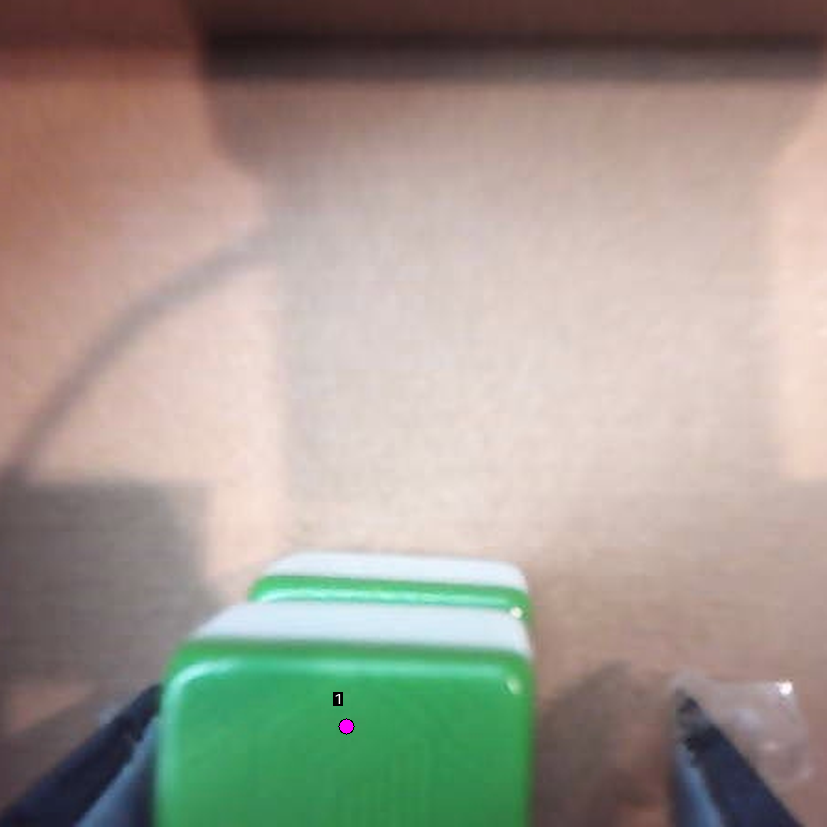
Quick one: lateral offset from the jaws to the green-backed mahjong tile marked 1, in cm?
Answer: 0.3 centimetres left
